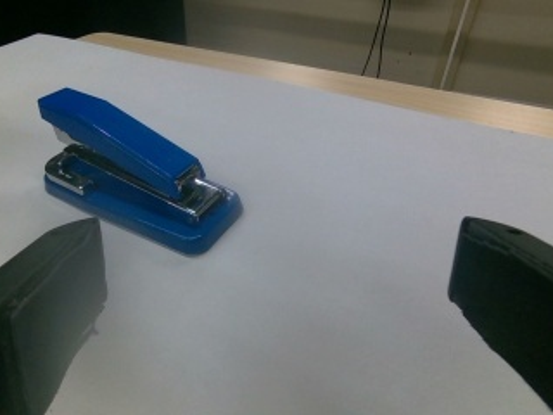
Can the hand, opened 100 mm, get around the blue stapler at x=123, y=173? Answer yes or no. yes
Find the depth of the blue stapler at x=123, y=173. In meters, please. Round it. 0.22 m
